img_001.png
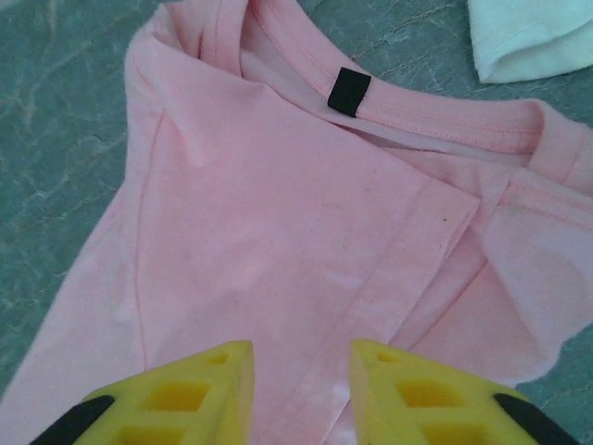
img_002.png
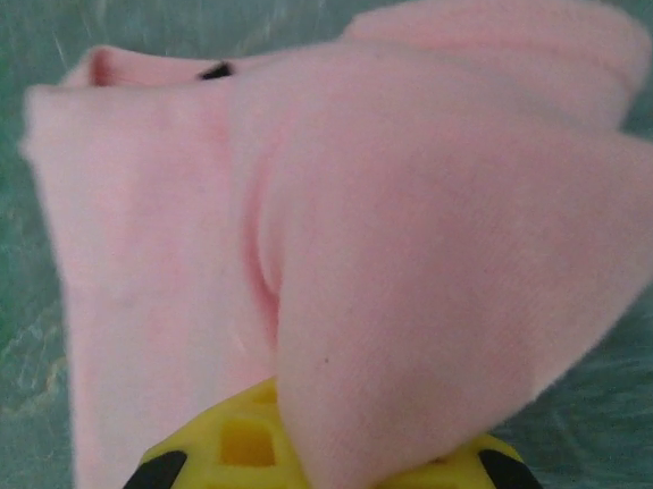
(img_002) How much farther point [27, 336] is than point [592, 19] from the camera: 146 millimetres.
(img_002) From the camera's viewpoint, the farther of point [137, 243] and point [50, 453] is point [50, 453].
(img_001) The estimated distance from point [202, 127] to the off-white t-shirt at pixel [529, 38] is 150 millimetres.
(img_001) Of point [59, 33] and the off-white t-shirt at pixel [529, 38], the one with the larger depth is point [59, 33].
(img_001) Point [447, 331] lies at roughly 161 millimetres from the camera.
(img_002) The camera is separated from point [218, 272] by 146 millimetres.
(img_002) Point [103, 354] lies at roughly 186 millimetres from the camera.
